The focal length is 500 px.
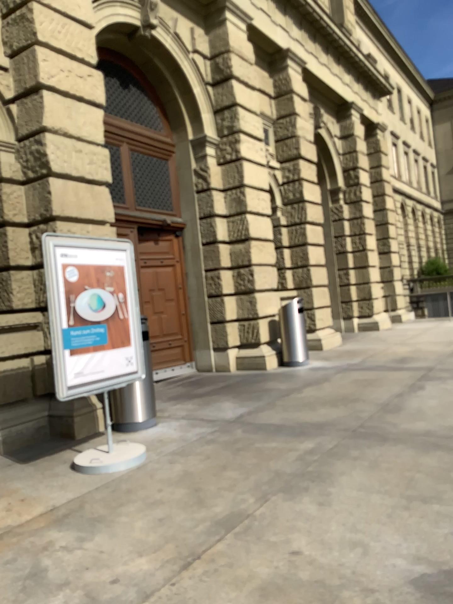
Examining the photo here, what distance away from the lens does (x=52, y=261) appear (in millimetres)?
4184

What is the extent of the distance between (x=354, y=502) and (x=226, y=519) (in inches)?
31.8

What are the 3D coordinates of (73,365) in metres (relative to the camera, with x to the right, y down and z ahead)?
(-1.32, 0.61, 4.29)

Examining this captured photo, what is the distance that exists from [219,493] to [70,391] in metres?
1.62

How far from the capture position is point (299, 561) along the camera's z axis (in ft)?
8.29

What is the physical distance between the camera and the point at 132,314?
495 cm

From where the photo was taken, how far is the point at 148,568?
2.60m

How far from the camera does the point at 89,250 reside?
4.54 m

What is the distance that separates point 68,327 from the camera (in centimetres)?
432

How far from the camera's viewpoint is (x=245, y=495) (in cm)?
340

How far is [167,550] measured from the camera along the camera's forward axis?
9.09 ft

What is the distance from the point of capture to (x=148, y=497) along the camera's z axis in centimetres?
356

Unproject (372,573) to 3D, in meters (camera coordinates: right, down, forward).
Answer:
(0.70, 1.33, 2.37)

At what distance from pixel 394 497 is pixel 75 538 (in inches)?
78.5

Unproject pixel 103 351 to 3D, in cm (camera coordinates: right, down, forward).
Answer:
(-113, 52, 462)
